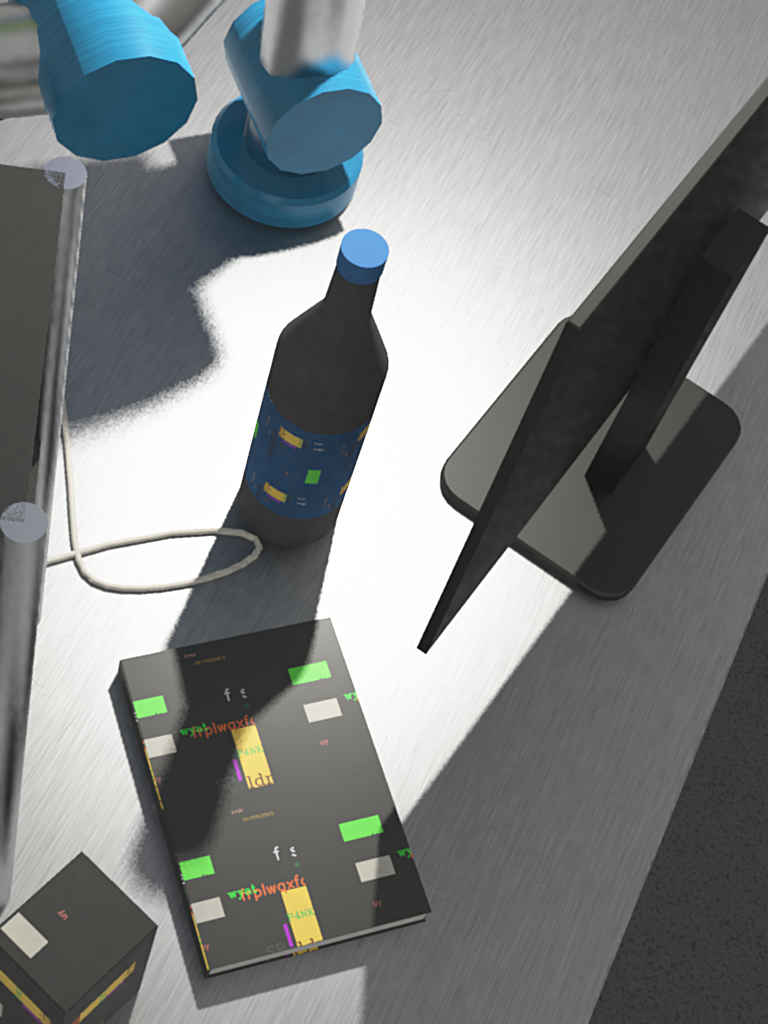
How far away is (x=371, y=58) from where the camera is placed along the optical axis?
1692 millimetres

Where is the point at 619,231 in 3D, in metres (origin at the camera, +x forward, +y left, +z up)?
(1.647, -0.197, 0.234)

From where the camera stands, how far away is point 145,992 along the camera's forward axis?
4.074 feet

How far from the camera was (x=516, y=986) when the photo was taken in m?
1.292

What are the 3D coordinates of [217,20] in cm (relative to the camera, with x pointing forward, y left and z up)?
(168.0, 14.2, 41.9)

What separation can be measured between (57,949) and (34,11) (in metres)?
0.572

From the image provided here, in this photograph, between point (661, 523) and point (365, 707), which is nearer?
point (365, 707)

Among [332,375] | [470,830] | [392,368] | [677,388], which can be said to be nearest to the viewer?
[332,375]

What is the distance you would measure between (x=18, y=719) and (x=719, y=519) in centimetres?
67.9

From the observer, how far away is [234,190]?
1557 millimetres

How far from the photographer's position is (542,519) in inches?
57.93

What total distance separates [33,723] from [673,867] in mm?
1037

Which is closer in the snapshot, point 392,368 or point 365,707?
point 365,707

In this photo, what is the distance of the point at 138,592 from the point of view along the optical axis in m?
1.385

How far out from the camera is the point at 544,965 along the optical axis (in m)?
1.303

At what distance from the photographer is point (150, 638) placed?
1369 millimetres

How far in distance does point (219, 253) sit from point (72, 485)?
0.818 feet
